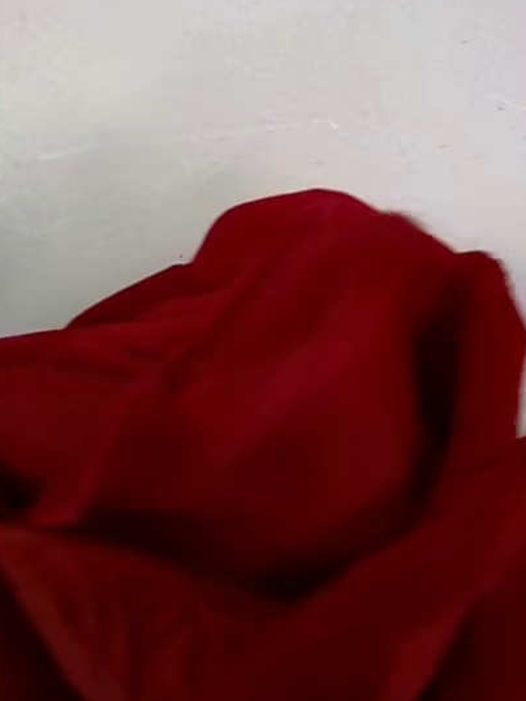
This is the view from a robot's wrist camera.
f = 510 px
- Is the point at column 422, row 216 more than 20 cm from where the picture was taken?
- No.
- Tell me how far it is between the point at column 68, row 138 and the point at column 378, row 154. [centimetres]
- Roughly 5.3 cm.
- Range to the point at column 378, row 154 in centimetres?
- Roughly 8.6 cm.
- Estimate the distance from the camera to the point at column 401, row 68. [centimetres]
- Roughly 8.4 cm.
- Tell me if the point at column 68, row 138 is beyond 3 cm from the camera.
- Yes.
